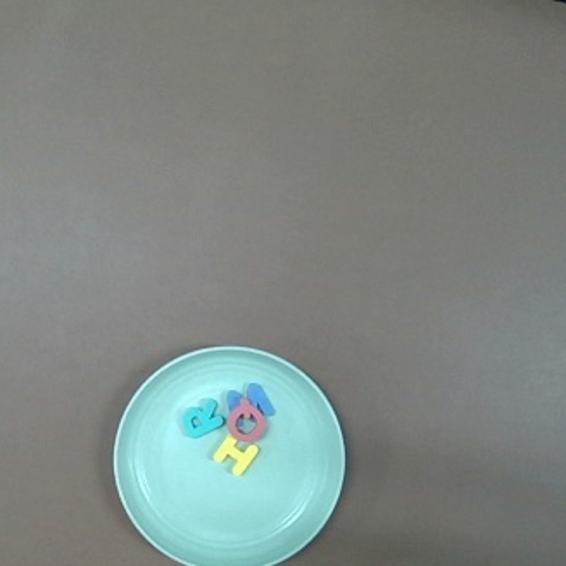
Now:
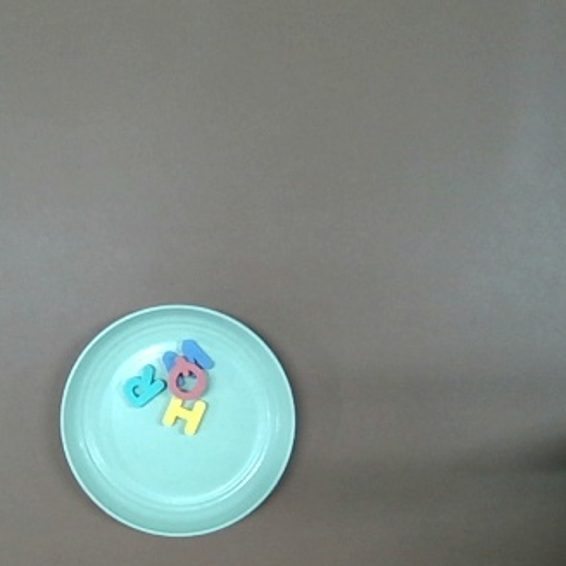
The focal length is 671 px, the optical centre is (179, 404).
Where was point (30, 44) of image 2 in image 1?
[168, 72]
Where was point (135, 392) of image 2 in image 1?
[193, 423]
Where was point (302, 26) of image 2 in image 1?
[429, 115]
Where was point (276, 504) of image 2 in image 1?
[303, 560]
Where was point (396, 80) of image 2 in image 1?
[505, 184]
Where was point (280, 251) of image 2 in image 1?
[361, 319]
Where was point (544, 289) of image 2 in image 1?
out of view
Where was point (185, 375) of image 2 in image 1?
[245, 417]
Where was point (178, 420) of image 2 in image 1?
[228, 458]
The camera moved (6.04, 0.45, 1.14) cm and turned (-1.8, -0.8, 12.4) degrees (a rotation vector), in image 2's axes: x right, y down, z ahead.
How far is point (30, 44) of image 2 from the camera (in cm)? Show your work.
Match in image 1: (168, 72)
Lens distortion: small
With the camera's turn undone = (168, 72) rotated by (1.8, 0.8, -12.4) degrees = (103, 55)
Shift in x = 103 - 30 = 73 px
Pixels from centre = 103 - 179 = -76 px
Depth = (focal length * move right - pixels from centre * move ahead) / shift = (671 * 6.04 - (-76) * 1.14) / 73 = (4052.84 - (-86.64)) / 73 = 4139.48 / 73 = 56.7 cm
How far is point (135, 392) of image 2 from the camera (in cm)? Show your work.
Match in image 1: (193, 423)
Lens distortion: small
With the camera's turn undone = (193, 423) rotated by (1.8, 0.8, -12.4) degrees = (204, 398)
Shift in x = 204 - 135 = 69 px
Pixels from centre = 204 - 179 = 25 px
Depth = (focal length * move right - pixels from centre * move ahead) / shift = (671 * 6.04 - 25 * 1.14) / 69 = (4052.84 - 28.5) / 69 = 4024.34 / 69 = 58.3 cm
